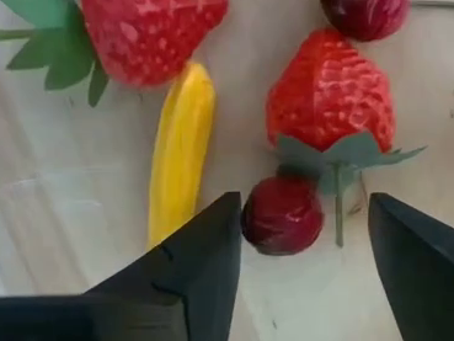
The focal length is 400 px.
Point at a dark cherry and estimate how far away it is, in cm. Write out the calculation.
Location: (282, 217)
Opposite edges: (264, 254), (304, 175)
Span in the image = sqrt((304 - 264)^2 + (254 - 175)^2) = 89 px
Actual span ≈ 2.3 cm
Distance = focal length * actual span / span in the image = 400 * 2.3 / 89 = 10.3 cm
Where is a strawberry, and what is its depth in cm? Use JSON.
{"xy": [330, 96], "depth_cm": 8.8}
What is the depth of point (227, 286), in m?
0.08
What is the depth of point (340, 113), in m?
0.09
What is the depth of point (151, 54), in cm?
8.9
